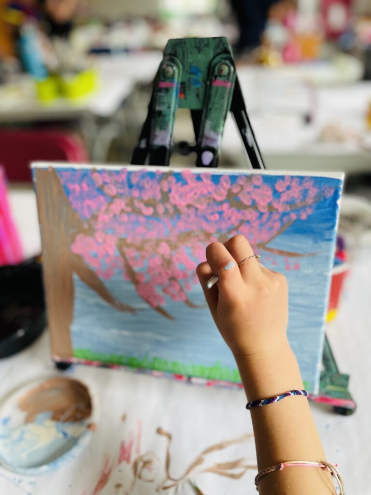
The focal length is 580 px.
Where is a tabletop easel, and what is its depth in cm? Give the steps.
Pixel: (207, 123)
Edges: (169, 40), (344, 414)
Apparent size = √((344 - 169)² + (414 - 40)²) = 413 px
True size ≈ 43.5 cm
Distance = focal length × true size / apparent size = 580 × 43.5 / 413 = 61.1 cm
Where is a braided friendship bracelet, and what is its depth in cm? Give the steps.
Pixel: (275, 398)
Edges: (246, 406), (306, 390)
Apparent size = √((306 - 246)² + (406 - 390)²) = 62 px
True size ≈ 5.6 cm
Distance = focal length × true size / apparent size = 580 × 5.6 / 62 = 52.4 cm
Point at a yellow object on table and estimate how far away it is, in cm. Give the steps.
Pixel: (66, 86)
Edges: (36, 92), (97, 80)
Apparent size = √((97 - 36)² + (92 - 80)²) = 62 px
True size ≈ 19.0 cm
Distance = focal length × true size / apparent size = 580 × 19.0 / 62 = 177.7 cm
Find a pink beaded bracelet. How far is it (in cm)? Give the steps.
Pixel: (303, 465)
Edges: (259, 472), (339, 473)
Apparent size = √((339 - 259)² + (473 - 472)²) = 80 px
True size ≈ 6.9 cm
Distance = focal length × true size / apparent size = 580 × 6.9 / 80 = 50.0 cm
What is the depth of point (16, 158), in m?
1.16
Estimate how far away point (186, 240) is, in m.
0.62
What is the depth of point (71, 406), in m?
0.66
